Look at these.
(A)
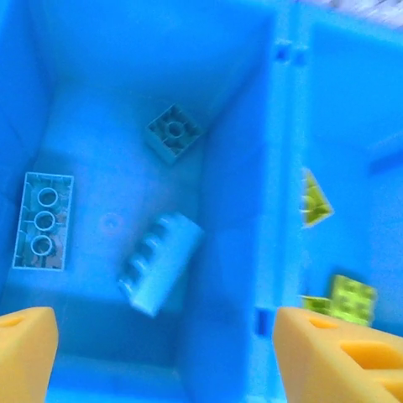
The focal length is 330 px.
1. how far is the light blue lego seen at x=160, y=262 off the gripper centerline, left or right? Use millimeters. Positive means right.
-2
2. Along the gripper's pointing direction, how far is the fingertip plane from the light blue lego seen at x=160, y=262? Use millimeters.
106
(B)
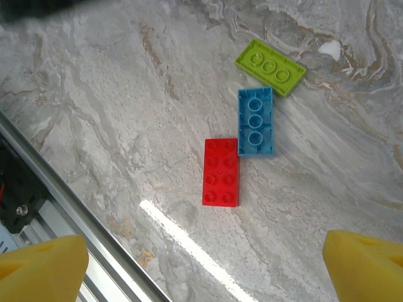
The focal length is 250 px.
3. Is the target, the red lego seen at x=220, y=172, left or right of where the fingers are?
right
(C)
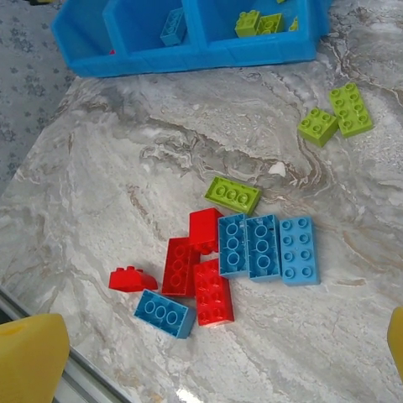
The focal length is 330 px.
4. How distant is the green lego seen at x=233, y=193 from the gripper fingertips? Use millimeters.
294
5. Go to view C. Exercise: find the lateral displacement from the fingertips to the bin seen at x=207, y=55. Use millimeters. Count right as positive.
-22
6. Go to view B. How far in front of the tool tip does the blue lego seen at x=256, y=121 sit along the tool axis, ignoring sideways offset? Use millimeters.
151
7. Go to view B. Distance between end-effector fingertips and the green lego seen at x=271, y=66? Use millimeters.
202
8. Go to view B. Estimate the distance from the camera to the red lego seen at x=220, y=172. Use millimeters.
229
